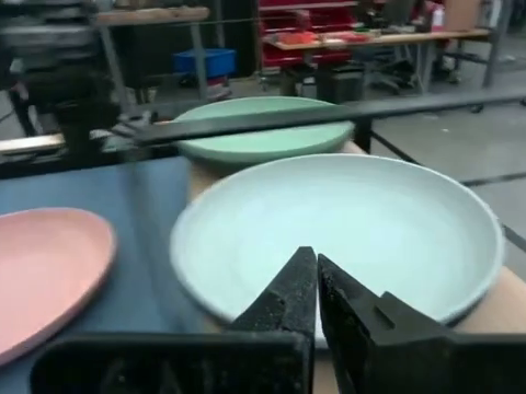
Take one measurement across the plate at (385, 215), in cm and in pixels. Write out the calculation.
Physical size ≈ 19.0 cm
Edges: (171, 238), (502, 238)
Apparent size = 502 − 171 = 331 px
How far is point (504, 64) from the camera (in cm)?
298.9
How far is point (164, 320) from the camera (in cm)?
26.3
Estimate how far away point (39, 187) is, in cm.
46.5
